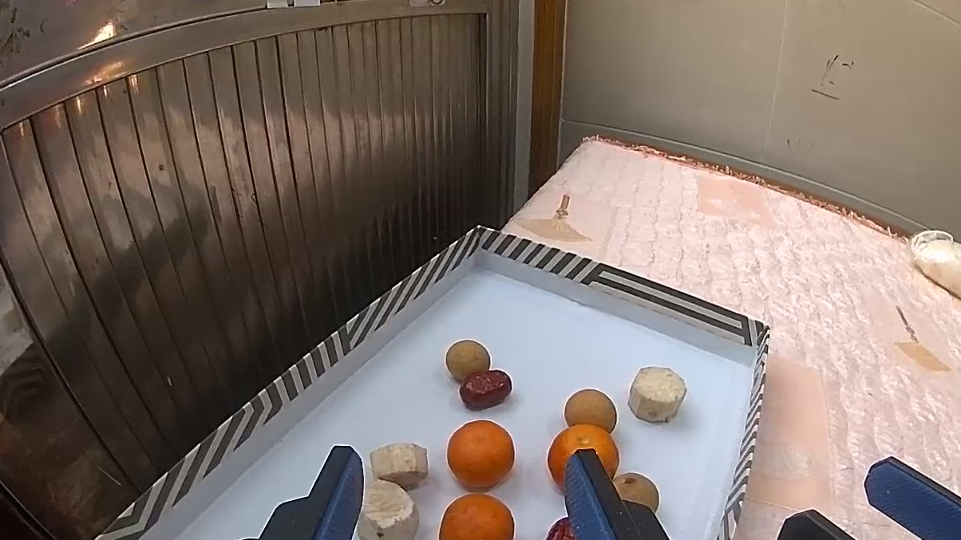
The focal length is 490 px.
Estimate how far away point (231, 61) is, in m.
0.269
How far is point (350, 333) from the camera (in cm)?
27.7
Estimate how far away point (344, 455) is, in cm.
11.4
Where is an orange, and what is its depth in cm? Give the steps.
Location: (478, 455)
Edge pixels: (447, 454), (514, 454)
Apparent span = 514 - 447 = 67 px
True span ~ 3.1 cm
Depth = focal length * true span / apparent span = 490 * 3.1 / 67 = 22.7 cm
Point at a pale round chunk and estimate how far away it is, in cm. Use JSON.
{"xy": [389, 515], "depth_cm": 19.9}
